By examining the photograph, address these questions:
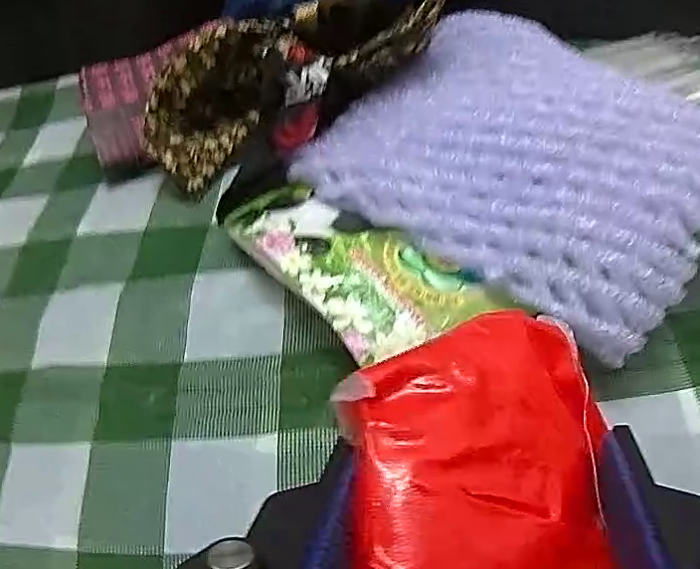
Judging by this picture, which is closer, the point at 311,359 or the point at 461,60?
the point at 311,359

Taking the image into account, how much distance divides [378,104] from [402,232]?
0.055 metres

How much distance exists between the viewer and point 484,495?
9.8 centimetres

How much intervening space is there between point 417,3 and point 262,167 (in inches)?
3.70

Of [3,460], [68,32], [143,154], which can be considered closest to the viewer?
[3,460]

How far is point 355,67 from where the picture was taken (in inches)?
8.25

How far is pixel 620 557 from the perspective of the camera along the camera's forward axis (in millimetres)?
88

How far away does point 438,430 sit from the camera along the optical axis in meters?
0.104

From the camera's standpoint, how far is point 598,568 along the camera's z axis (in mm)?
97

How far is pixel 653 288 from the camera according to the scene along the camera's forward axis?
14.0 centimetres

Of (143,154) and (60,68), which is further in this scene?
(60,68)

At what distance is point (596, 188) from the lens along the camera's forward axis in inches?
6.22

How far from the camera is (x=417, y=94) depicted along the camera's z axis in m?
0.195

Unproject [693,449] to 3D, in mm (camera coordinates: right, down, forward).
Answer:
(88, 44, 138)

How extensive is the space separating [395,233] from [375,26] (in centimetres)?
9.3

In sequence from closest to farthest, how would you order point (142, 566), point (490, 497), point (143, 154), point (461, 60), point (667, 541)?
1. point (667, 541)
2. point (490, 497)
3. point (142, 566)
4. point (461, 60)
5. point (143, 154)

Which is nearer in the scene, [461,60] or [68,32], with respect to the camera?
[461,60]

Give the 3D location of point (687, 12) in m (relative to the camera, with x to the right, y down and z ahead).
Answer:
(0.170, -0.147, 0.263)

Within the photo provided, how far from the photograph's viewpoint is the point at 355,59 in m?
0.208

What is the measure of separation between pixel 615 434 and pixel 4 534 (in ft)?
0.533

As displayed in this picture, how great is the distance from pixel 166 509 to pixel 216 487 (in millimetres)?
15

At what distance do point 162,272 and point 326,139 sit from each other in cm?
7.2

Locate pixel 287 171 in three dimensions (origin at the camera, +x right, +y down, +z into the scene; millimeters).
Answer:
(-22, -37, 204)
